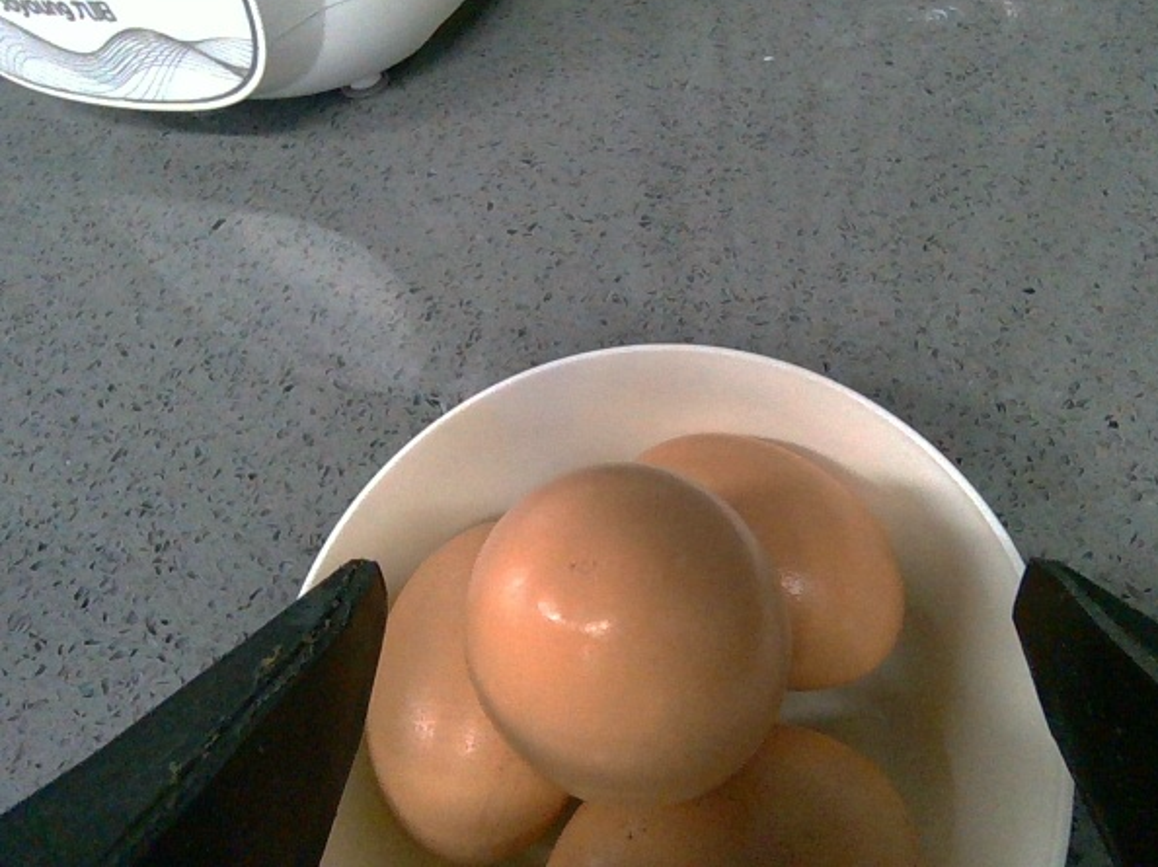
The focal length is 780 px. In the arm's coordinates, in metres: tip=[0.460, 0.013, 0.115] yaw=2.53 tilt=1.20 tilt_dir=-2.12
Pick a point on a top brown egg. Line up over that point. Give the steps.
Top brown egg: at (624, 655)
Going straight down, the gripper lands at: (687, 582)
Offset right in the picture ≈ -0.006 m
Offset up in the picture ≈ -0.014 m
Picture right, in the arm's axes = (cos(yaw), sin(yaw)) = (cos(2.53), sin(2.53)) = (-0.819, 0.574)
Picture up, in the arm's axes = (-sin(yaw), cos(yaw)) = (-0.574, -0.819)
Move = offset right × picture right + offset up × picture up = -0.006 × (-0.819, 0.574) + (-0.014) × (-0.574, -0.819) = (0.013, 0.008) m
Goal = tip + move = (0.460, 0.013) + (0.013, 0.008) = (0.473, 0.021) m
Length of the move = √(0.013² + 0.008²) = 0.015 m
Lined up before the move (within 0.02 m)? 0.015 < 0.02, so yes
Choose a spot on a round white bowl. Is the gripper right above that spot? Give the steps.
Round white bowl: at (529, 435)
Going straight down, the gripper lands at: (687, 582)
Offset right in the picture ≈ -0.030 m
Offset up in the picture ≈ 0.043 m
Picture right, in the arm's axes = (cos(yaw), sin(yaw)) = (cos(2.53), sin(2.53)) = (-0.819, 0.574)
Picture up, in the arm's axes = (-sin(yaw), cos(yaw)) = (-0.574, -0.819)
Move = offset right × picture right + offset up × picture up = -0.030 × (-0.819, 0.574) + 0.043 × (-0.574, -0.819) = (0.000, -0.052) m
Goal = tip + move = (0.460, 0.013) + (0.000, -0.052) = (0.460, -0.039) m
Length of the move = √(0.000² + (-0.052)²) = 0.052 m
Lined up (within 0.02 m)? 0.052 ≥ 0.02, so no
